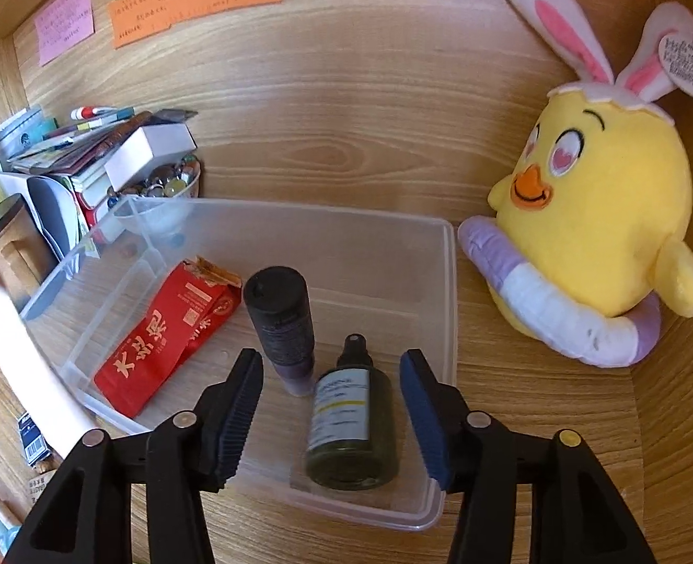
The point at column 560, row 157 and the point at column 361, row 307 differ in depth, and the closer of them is the point at column 560, row 157.
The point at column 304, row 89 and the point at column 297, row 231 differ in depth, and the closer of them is the point at column 297, row 231.
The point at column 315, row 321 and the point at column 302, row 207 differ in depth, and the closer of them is the point at column 302, row 207.
